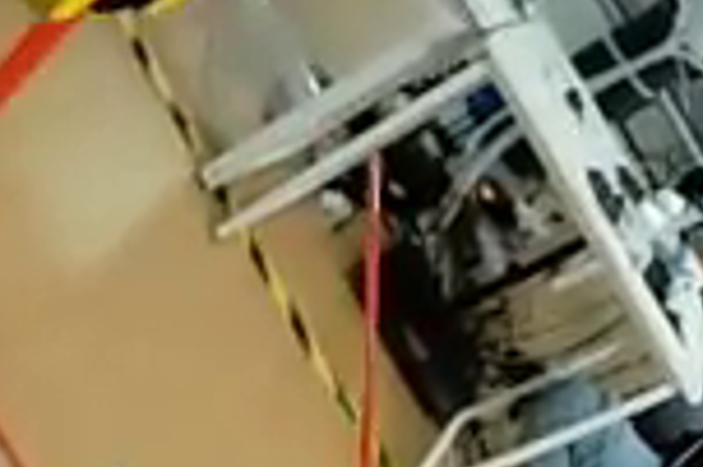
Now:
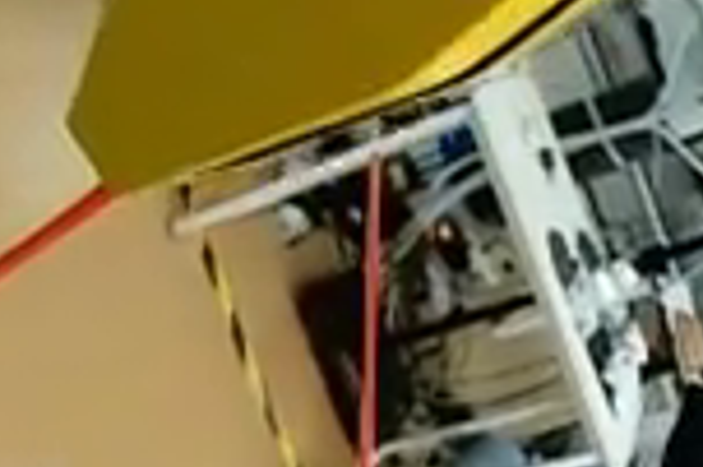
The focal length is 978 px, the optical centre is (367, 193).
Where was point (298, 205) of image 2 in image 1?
[337, 189]
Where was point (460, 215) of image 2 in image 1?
[499, 173]
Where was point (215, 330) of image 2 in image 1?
[275, 325]
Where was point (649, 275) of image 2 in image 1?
[695, 198]
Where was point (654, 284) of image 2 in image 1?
[701, 207]
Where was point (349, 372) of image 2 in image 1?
[411, 343]
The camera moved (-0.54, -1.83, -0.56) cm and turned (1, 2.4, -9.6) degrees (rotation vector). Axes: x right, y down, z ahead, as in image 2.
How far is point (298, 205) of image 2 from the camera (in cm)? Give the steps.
Same point in image 1: (337, 189)
Lens distortion: small
With the camera's turn undone = (337, 189) rotated by (-1, -2.4, 9.6) degrees = (296, 198)
Shift in y = 198 - 205 = -7 px, too small to triangulate
Depth by eye ≈ 257.2 cm
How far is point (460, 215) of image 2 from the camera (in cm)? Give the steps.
Same point in image 1: (499, 173)
Lens distortion: small
With the camera's turn undone = (499, 173) rotated by (-1, -2.4, 9.6) degrees = (458, 209)
Shift in y = 209 - 215 = -6 px, too small to triangulate
Depth by eye ≈ 315.2 cm
